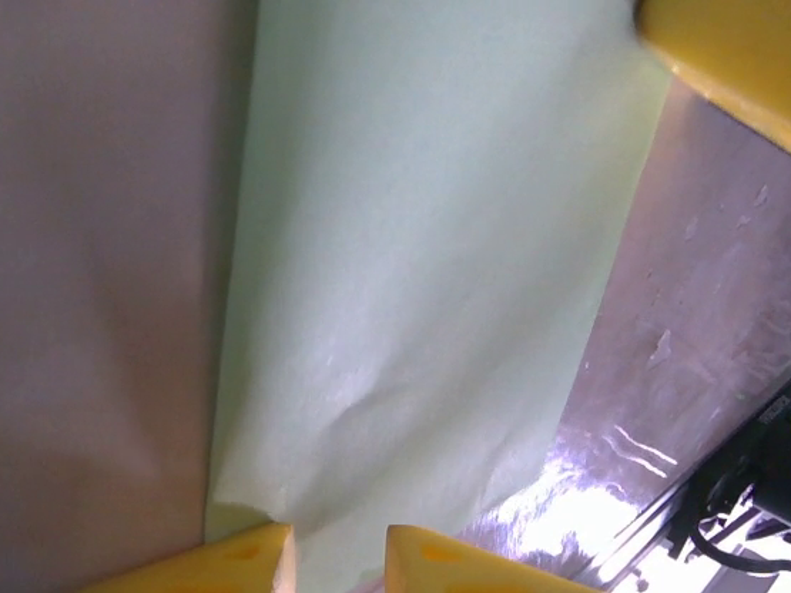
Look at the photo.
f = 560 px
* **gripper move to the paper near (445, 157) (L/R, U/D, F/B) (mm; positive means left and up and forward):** (-15, +61, +14)
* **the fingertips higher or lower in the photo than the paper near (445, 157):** lower
